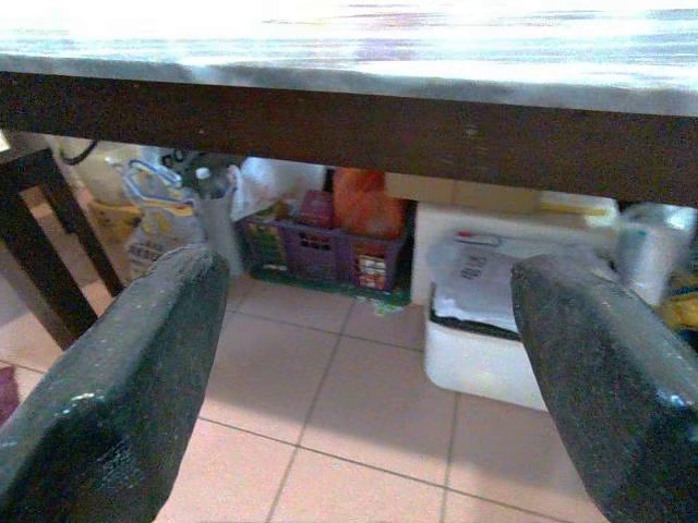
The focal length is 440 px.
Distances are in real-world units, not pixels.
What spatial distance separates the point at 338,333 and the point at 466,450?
14.44 inches

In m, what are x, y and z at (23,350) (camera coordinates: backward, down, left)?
(-1.041, 0.223, 0.774)

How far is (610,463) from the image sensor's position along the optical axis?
0.223 ft

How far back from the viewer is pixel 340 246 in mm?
1047

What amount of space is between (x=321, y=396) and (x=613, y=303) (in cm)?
89.5

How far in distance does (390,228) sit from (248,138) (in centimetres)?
63.3

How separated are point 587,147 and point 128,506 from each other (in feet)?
1.103

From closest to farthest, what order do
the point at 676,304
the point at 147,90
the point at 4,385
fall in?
1. the point at 147,90
2. the point at 676,304
3. the point at 4,385

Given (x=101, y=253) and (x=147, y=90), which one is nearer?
(x=147, y=90)

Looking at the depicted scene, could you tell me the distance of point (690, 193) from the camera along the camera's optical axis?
0.310m

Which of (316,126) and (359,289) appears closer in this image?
(316,126)

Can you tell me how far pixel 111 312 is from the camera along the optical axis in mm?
70

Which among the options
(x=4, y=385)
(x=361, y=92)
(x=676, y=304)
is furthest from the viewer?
(x=4, y=385)

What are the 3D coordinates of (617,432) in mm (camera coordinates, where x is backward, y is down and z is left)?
(-65, 26, -40)

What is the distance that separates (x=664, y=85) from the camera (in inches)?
9.99

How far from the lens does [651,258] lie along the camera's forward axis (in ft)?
2.485

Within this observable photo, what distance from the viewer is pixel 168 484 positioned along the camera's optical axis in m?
0.072

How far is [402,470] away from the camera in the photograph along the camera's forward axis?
0.799 m

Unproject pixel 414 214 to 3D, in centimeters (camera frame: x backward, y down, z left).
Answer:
(-101.2, -9.7, -15.0)

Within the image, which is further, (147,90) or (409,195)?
(409,195)

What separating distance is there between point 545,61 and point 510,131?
50 mm

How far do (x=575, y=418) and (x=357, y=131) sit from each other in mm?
310

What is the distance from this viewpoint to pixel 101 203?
1.229 m
